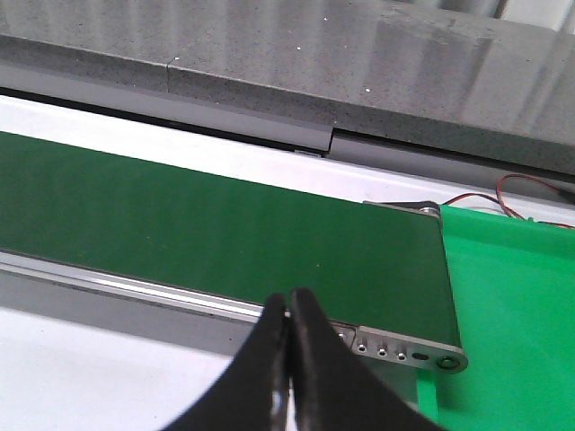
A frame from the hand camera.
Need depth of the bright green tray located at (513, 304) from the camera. 449 mm
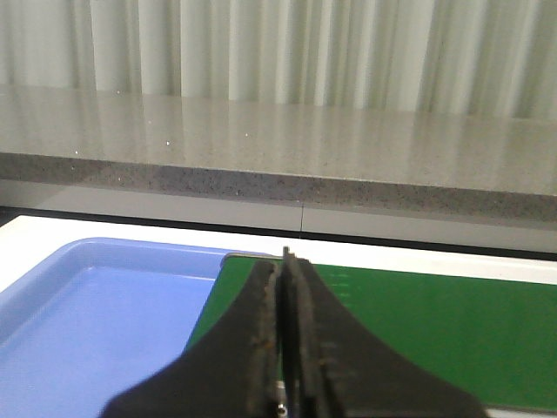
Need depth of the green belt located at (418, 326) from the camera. 331 mm
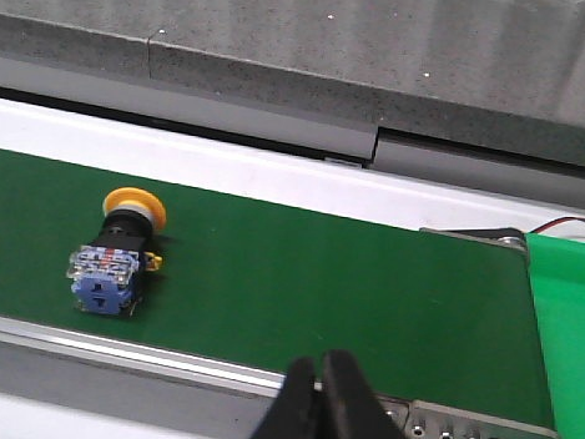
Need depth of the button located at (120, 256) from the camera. 343 mm
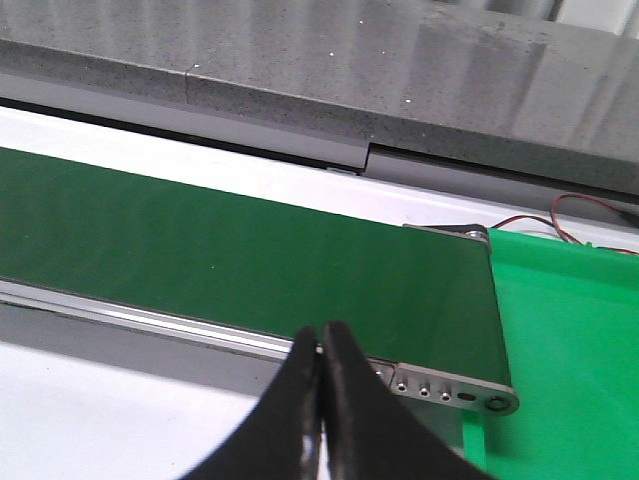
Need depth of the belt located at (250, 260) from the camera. 381 mm
